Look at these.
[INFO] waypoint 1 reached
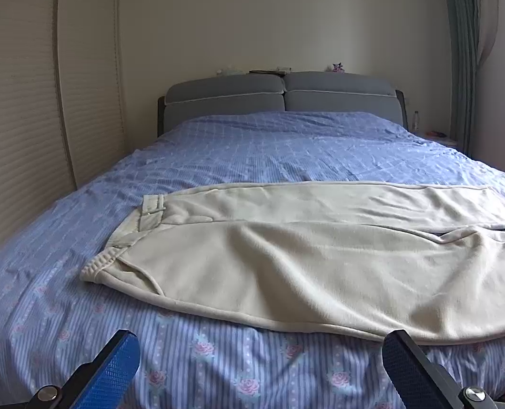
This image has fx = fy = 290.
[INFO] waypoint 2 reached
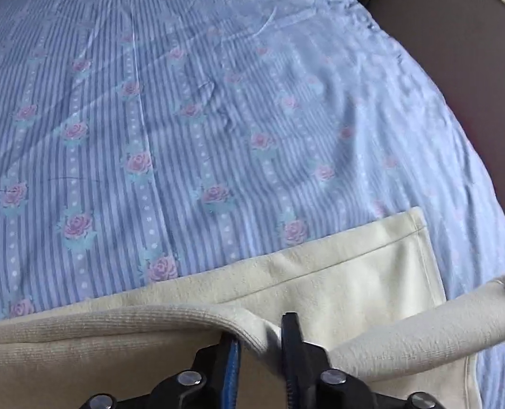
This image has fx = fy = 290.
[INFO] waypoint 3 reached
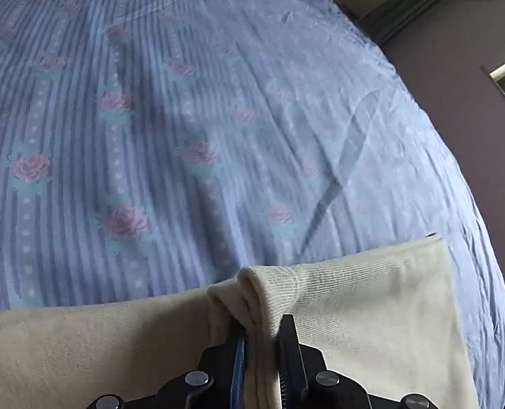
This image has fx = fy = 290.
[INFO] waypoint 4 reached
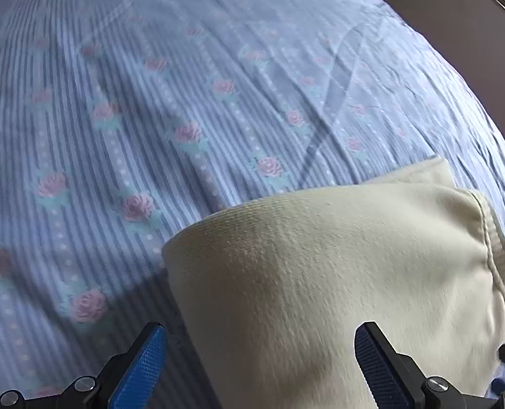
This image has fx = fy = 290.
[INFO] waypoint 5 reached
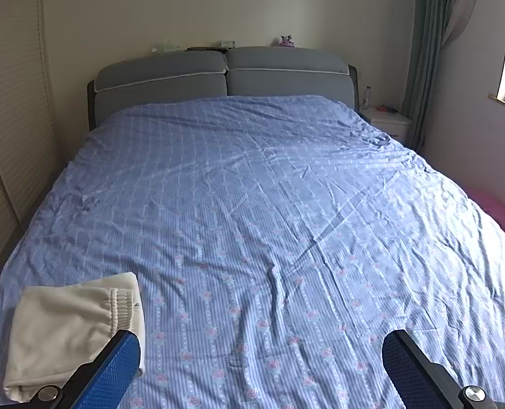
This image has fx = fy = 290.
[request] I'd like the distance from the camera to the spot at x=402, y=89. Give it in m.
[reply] 2.30 m.
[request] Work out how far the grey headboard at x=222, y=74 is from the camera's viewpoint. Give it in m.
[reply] 1.85 m.
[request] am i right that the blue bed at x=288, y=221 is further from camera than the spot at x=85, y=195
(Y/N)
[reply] N.
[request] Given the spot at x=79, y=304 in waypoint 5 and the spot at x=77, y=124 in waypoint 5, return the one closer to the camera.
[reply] The spot at x=79, y=304 in waypoint 5.
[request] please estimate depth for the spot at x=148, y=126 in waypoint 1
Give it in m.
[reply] 2.46 m.
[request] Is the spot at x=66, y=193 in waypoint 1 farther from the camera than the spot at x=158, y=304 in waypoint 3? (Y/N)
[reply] Y.
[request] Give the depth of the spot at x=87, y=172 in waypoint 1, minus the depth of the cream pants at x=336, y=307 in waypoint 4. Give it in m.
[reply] 1.75 m.
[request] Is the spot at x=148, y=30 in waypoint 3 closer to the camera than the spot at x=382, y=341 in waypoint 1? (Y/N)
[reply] Y.
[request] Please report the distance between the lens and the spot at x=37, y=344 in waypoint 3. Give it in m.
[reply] 0.08 m.
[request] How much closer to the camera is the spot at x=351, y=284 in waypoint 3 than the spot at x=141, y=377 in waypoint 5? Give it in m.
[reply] 0.28 m.
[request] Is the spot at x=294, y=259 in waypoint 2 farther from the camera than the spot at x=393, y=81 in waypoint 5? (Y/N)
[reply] N.
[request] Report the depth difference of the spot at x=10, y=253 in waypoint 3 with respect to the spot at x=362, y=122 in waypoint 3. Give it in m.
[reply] -0.29 m.
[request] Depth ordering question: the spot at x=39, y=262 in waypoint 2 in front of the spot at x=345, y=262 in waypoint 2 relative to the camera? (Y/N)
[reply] Y.
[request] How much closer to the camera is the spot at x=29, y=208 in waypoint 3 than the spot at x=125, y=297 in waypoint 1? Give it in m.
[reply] 0.27 m.
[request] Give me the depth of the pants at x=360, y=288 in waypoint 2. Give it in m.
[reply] 0.23 m.
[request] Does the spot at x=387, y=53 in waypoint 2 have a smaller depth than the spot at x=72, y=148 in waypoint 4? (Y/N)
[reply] N.
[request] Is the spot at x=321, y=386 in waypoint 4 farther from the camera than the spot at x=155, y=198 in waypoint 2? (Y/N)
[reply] N.
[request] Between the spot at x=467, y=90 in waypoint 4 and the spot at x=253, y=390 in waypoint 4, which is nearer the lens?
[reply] The spot at x=253, y=390 in waypoint 4.
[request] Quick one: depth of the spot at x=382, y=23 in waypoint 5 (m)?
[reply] 1.96 m.
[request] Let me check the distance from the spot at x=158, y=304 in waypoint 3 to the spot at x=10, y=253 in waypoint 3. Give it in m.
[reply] 0.08 m.
